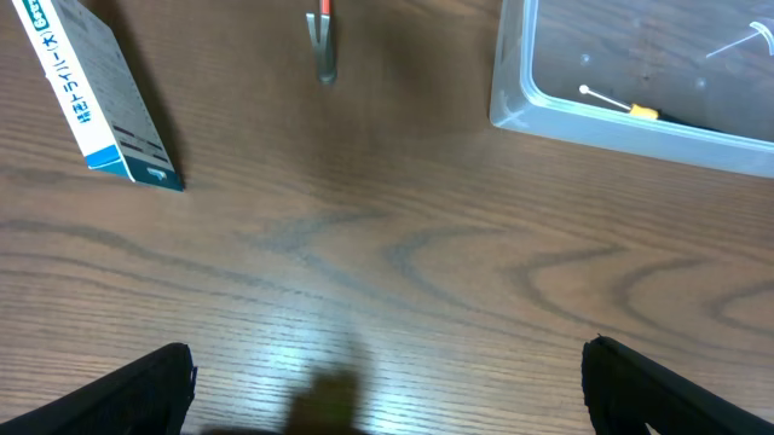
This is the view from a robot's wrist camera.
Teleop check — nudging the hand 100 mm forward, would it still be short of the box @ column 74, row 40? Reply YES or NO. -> YES
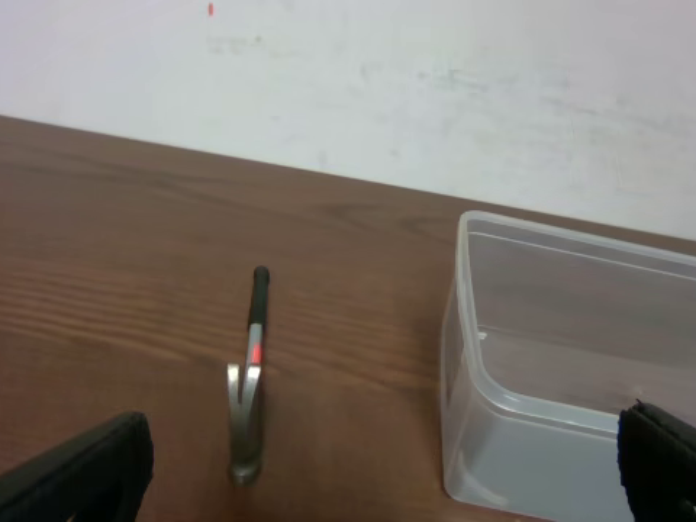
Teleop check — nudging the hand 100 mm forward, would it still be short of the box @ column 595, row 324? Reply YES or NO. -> YES
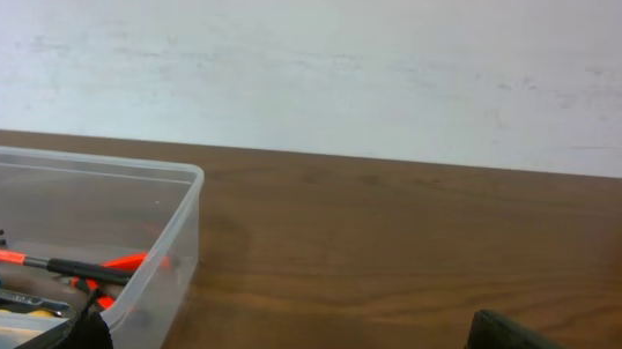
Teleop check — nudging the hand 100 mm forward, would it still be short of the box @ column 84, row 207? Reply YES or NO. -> YES
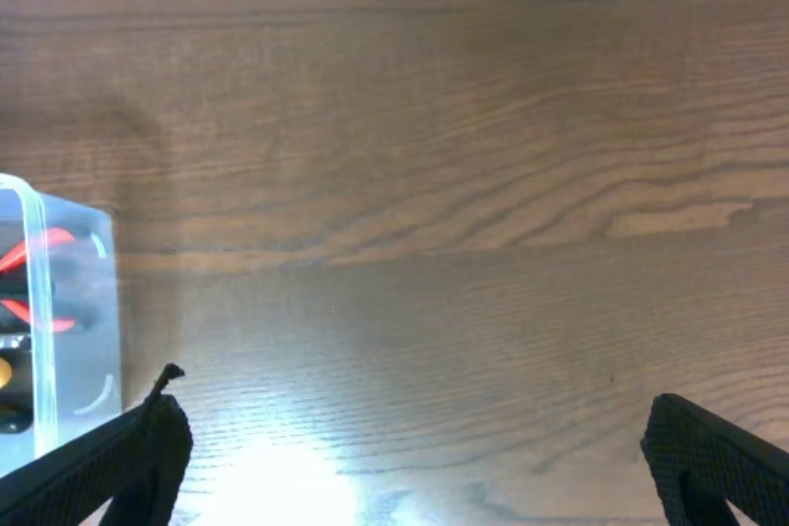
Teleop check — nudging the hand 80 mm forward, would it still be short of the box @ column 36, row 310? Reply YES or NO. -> YES
